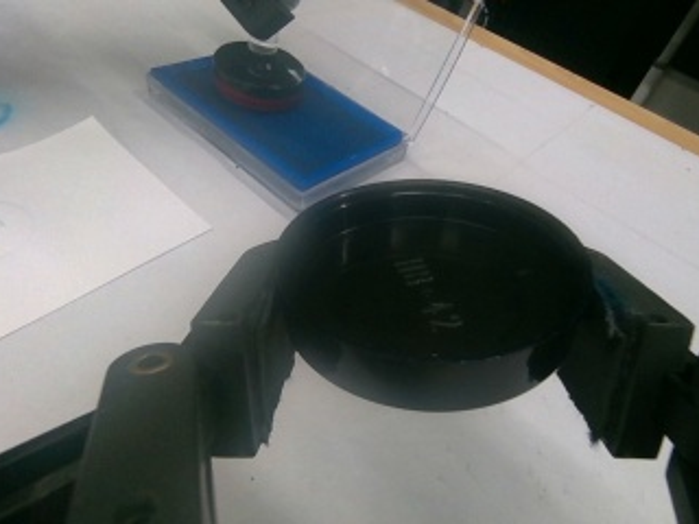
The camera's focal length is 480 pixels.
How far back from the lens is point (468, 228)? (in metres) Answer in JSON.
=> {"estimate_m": 0.129}
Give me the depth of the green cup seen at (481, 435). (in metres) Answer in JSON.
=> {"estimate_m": null}
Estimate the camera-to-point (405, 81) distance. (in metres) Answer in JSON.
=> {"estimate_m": 0.366}
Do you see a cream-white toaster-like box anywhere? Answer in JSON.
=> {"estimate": false}
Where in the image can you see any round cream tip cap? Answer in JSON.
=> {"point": null}
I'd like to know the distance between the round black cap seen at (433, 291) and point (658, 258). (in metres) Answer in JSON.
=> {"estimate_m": 0.224}
